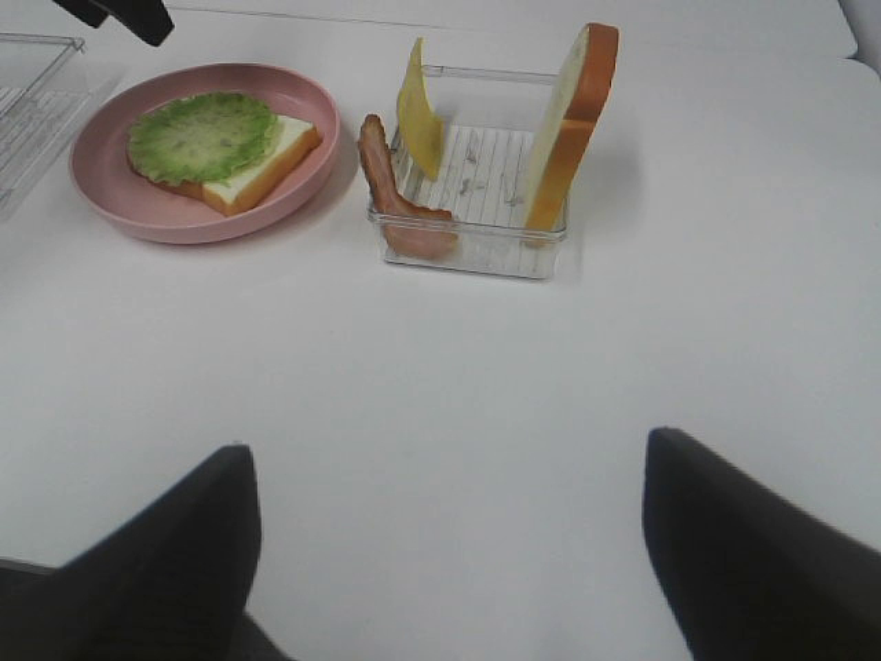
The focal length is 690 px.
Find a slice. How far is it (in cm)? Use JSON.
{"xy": [582, 86], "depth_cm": 41.1}
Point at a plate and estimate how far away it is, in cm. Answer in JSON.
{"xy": [147, 212], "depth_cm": 51.5}
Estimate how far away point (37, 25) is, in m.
0.71
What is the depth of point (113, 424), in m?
0.41
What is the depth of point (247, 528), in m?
0.11
